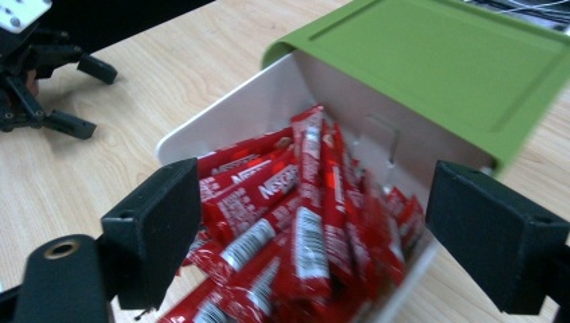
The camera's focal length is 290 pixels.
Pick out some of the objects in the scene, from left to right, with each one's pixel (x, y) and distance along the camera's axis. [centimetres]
1. red coffee stick packet: [200, 238]; 16.3 cm
2. red coffee stick packet: [210, 186]; 17.0 cm
3. red coffee stick packet: [219, 263]; 14.6 cm
4. red coffee stick packet: [225, 159]; 18.6 cm
5. red coffee stick packet: [230, 213]; 15.4 cm
6. red coffee stick packet: [246, 296]; 13.1 cm
7. red coffee stick packet: [304, 271]; 11.7 cm
8. red coffee stick packet: [313, 116]; 20.7 cm
9. red coffee stick packet: [334, 211]; 14.9 cm
10. red coffee stick packet: [381, 230]; 12.0 cm

